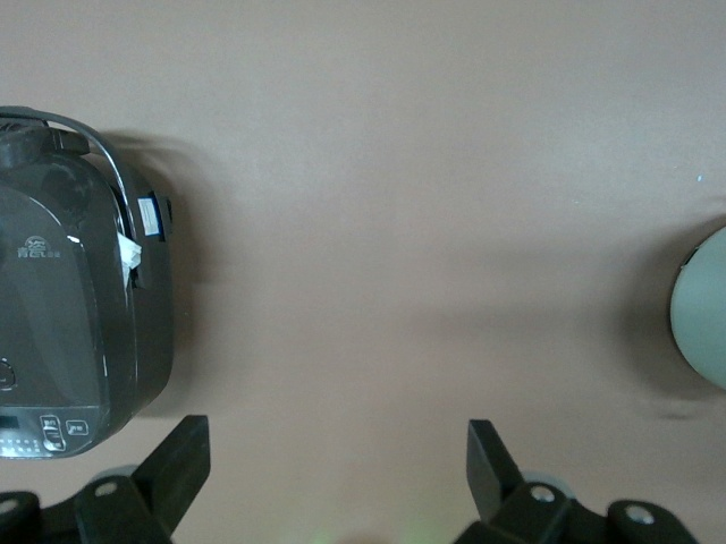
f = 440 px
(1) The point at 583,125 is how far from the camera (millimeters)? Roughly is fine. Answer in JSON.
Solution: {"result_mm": 573}
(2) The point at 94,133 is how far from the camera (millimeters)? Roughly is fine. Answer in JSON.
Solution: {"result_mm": 467}
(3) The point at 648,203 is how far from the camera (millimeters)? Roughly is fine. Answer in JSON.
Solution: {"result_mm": 586}
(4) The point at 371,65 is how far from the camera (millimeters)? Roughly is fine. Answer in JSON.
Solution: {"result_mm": 572}
